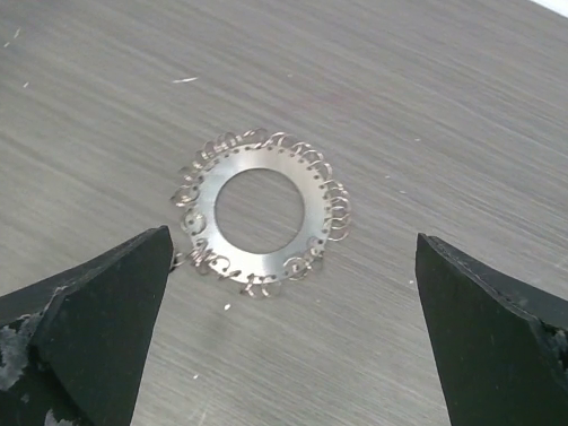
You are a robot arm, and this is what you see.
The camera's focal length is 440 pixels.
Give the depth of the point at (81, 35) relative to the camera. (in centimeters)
47.4 cm
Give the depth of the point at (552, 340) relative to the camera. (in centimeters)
7.1 cm
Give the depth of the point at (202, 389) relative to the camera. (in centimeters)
37.6 cm
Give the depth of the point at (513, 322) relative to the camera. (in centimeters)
8.3 cm
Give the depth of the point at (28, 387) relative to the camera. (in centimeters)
7.6 cm
